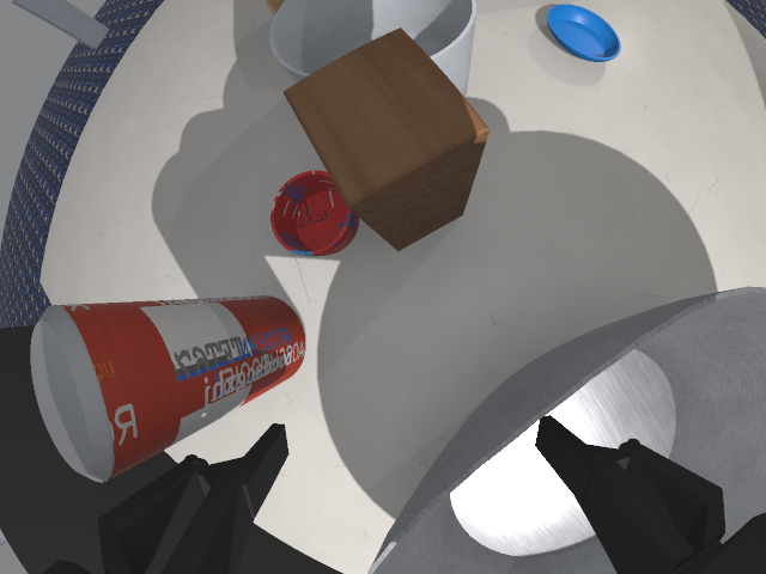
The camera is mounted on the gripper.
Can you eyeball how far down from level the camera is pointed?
80°
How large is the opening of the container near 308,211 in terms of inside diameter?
4.0 cm
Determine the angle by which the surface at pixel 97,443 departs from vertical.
45°
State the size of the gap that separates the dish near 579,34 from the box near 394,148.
12.5 cm
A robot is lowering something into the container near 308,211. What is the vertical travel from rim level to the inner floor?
2.3 cm
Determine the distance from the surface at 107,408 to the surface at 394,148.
9.3 cm
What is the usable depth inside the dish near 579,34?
1.1 cm
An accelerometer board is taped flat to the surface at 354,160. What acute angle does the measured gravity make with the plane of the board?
90°
